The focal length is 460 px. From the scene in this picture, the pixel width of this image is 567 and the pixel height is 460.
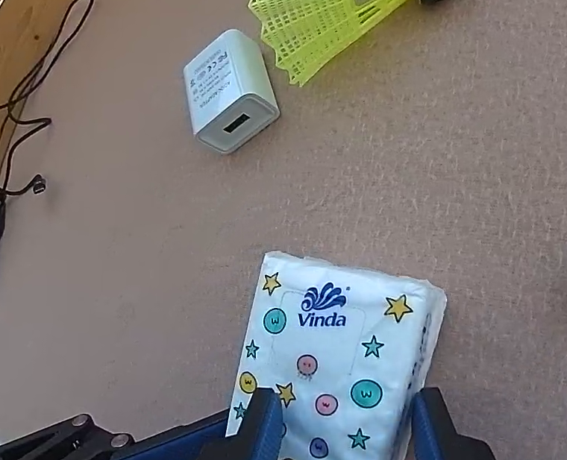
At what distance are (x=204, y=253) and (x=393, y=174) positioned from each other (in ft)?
0.296

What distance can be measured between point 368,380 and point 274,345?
0.030m

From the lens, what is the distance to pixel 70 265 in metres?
0.283

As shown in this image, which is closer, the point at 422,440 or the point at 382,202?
the point at 422,440

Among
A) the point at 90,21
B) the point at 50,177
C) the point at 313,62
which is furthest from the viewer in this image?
the point at 90,21

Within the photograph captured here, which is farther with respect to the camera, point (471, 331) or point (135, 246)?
point (135, 246)

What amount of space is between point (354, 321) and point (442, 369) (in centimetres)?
3.2

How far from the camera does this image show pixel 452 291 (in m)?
0.127

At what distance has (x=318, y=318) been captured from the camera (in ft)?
0.397

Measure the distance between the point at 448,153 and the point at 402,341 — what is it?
6.5 centimetres

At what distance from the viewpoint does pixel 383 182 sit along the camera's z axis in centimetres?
15.1

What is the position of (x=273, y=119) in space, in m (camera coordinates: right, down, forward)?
(-0.005, -0.046, 0.191)

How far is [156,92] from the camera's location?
10.50 inches

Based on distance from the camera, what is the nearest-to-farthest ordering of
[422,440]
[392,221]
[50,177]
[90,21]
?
[422,440] → [392,221] → [50,177] → [90,21]

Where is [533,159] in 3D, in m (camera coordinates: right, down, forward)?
(0.072, -0.023, 0.121)

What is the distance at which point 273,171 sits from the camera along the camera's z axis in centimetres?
18.5

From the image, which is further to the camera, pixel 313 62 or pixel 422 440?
pixel 313 62

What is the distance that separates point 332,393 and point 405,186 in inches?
2.77

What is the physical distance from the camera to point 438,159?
0.141 m

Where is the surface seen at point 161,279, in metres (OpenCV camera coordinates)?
(-0.058, 0.023, 0.214)

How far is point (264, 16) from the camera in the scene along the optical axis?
145 millimetres

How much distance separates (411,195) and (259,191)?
0.216 ft

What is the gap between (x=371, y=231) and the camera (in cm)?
14.9
